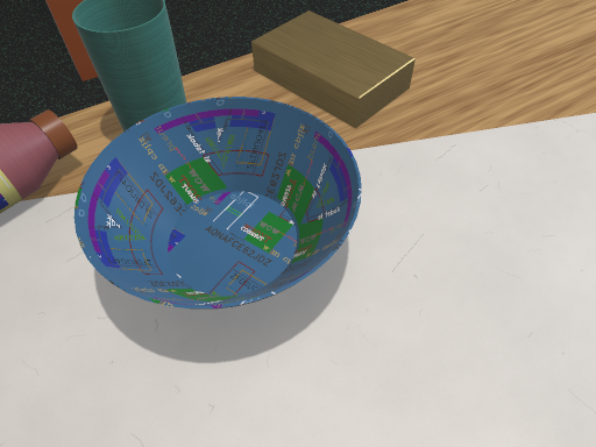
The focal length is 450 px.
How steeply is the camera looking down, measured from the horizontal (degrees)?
52 degrees

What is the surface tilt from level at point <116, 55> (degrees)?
88 degrees

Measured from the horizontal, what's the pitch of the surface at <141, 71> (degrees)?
88 degrees

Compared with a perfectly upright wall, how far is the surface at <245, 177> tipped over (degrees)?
36 degrees

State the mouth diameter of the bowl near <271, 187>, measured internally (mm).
141 mm

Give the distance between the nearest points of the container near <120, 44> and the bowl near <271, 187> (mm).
29 mm

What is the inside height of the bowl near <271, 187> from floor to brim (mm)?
49 mm

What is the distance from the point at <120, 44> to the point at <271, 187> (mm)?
120 mm

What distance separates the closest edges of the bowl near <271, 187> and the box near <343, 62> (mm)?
65 mm

